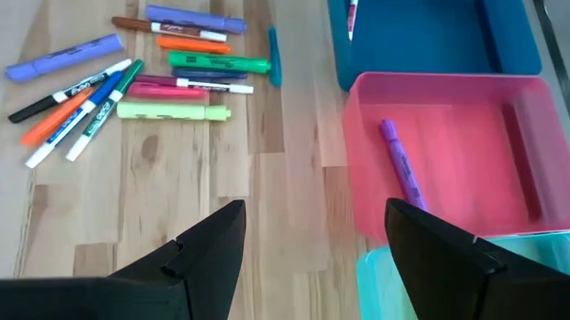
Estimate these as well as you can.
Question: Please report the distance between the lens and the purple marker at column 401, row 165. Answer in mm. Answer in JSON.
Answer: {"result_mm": 368}

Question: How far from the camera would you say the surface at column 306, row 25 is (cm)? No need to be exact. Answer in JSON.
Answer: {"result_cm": 42}

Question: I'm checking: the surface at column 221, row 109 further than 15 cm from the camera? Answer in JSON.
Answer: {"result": true}

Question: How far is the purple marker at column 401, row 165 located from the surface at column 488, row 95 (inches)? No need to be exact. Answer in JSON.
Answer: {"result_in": 6}

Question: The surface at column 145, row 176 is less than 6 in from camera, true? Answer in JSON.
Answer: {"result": false}

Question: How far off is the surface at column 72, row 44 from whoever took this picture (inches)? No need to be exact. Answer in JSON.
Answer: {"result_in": 14}

